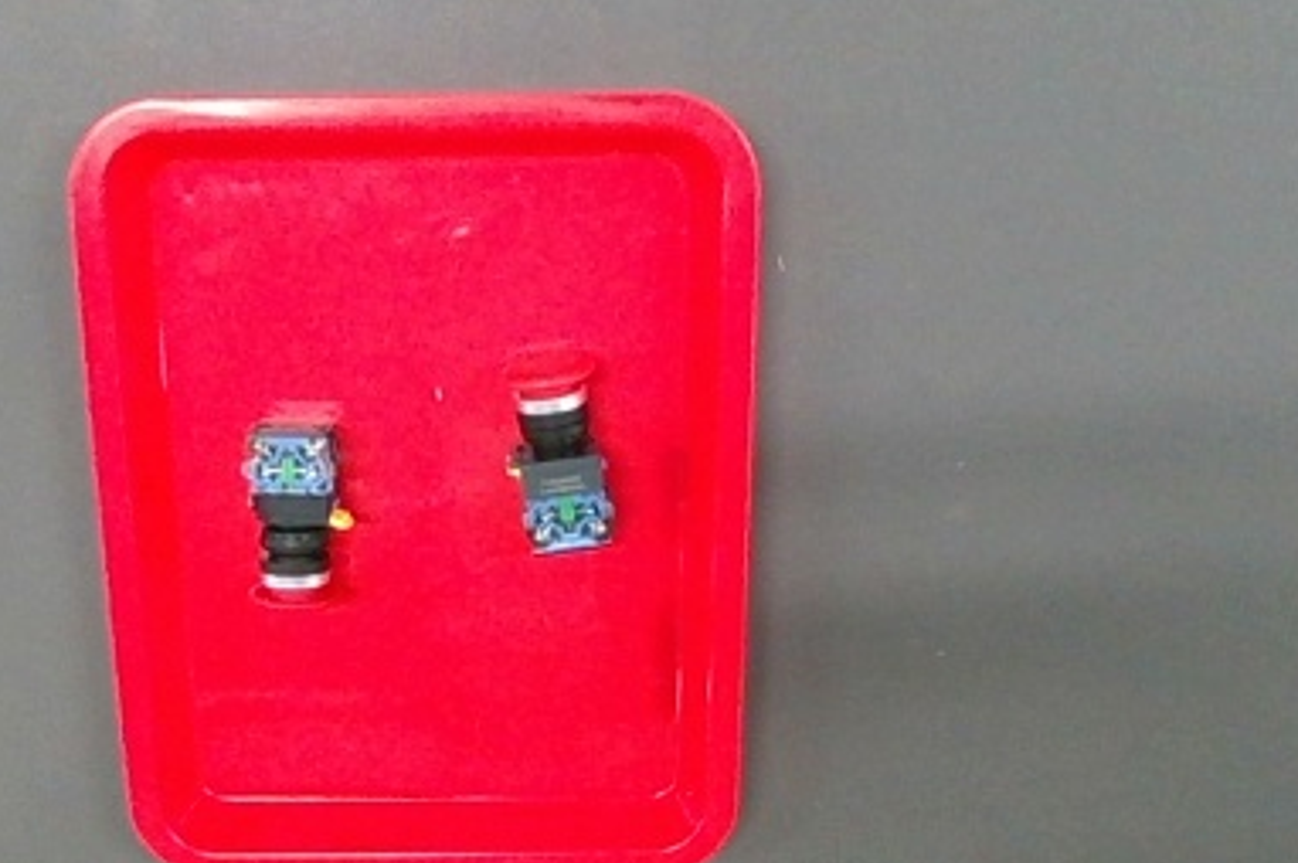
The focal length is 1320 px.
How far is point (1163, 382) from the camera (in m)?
0.55
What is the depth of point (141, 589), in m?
0.55
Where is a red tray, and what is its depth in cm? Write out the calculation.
Position in the image: (487, 705)
Opposite edges: (100, 484), (749, 484)
Apparent span = 749 − 100 = 649 px
Physical span ≈ 26.5 cm
Distance = focal length × physical span ÷ apparent span = 1320 × 26.5 ÷ 649 = 53.9 cm
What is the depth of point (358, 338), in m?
0.54
